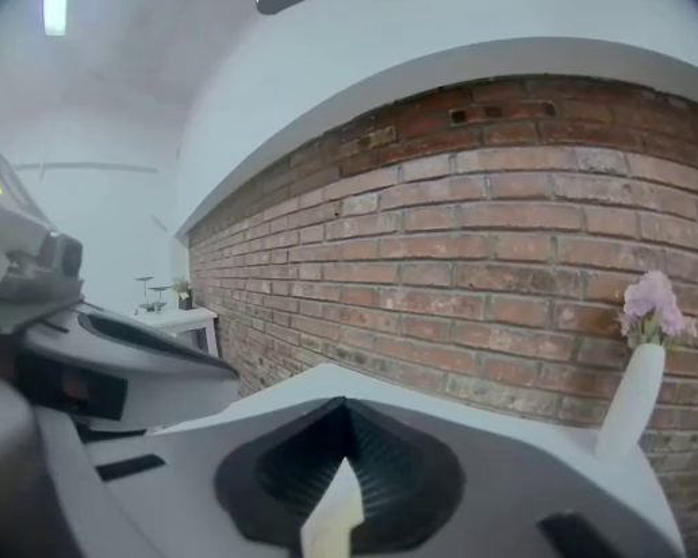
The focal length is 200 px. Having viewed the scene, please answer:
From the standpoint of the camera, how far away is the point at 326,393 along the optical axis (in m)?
0.421

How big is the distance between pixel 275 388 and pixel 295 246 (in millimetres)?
442

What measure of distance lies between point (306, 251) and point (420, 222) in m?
0.364

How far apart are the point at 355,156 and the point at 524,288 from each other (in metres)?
0.509

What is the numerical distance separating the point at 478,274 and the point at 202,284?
1.757 meters

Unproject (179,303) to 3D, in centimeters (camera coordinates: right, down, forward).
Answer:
(-126.4, 15.2, 127.1)

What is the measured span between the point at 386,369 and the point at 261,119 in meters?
0.841

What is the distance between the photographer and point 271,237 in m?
0.769

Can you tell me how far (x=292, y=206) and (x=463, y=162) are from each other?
1.739ft

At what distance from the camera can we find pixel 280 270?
28.88 inches

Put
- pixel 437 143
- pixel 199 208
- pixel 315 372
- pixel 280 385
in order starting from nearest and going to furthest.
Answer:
1. pixel 437 143
2. pixel 280 385
3. pixel 315 372
4. pixel 199 208

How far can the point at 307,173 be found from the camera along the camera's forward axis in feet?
2.083

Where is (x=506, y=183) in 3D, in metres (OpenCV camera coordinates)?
(0.293, -0.189, 0.315)

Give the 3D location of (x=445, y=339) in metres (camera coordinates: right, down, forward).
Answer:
(0.202, 0.124, 0.389)

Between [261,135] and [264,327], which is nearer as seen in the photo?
[261,135]

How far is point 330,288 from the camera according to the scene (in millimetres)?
583

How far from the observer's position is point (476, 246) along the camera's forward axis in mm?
354

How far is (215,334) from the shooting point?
1.262 meters

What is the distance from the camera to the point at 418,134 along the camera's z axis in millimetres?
414

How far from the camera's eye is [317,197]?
2.006 feet

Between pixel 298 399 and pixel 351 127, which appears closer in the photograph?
pixel 298 399

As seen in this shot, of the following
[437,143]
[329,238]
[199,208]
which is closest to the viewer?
[437,143]

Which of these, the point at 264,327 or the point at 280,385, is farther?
the point at 264,327
